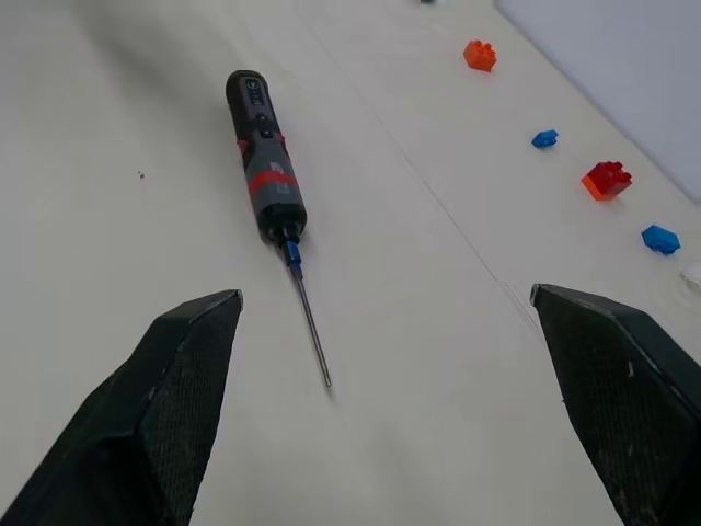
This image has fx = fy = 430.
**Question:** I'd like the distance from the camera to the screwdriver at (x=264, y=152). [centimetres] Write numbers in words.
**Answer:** Twenty-nine centimetres.

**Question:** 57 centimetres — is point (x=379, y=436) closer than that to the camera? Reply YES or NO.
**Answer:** YES.

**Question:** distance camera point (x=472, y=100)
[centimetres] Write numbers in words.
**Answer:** Fifty-one centimetres.

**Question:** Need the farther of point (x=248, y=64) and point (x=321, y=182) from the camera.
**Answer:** Point (x=248, y=64).

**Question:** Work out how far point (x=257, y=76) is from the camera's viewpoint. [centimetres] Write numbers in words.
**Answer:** Thirty-three centimetres.

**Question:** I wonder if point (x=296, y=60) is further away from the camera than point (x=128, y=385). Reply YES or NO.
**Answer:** YES.

